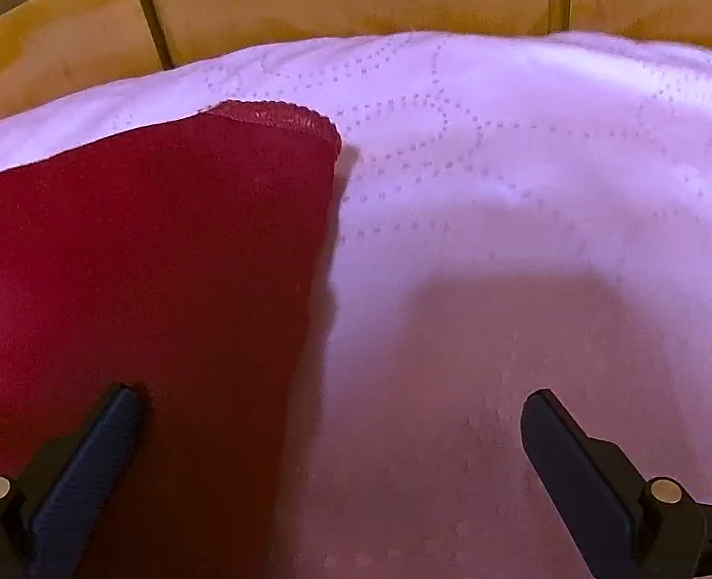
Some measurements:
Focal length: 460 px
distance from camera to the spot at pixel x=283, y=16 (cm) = 38
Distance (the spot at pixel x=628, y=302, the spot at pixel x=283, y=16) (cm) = 39
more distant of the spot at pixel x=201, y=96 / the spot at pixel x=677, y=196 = spot at pixel x=201, y=96
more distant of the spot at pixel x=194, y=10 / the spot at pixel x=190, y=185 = spot at pixel x=194, y=10
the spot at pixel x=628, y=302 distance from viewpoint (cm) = 14
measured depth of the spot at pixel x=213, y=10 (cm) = 37
